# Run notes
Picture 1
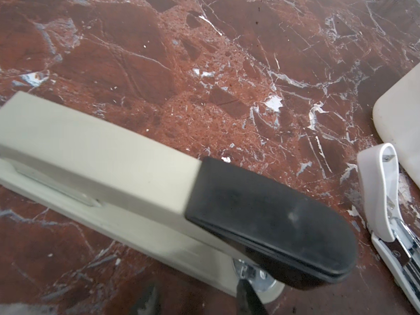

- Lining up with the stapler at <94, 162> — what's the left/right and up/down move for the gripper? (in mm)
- left: 36mm, up: 47mm
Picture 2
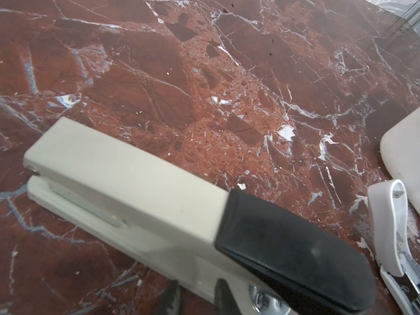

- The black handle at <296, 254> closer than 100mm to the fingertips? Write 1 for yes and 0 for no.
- 1
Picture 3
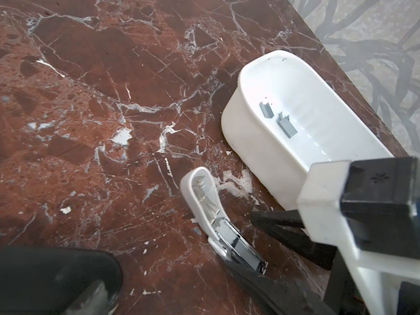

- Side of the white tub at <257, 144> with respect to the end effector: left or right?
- right
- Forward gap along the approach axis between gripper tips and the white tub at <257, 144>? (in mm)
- 162mm
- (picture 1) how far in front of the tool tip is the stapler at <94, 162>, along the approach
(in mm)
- 16mm
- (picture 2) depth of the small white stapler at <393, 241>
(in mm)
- 160mm
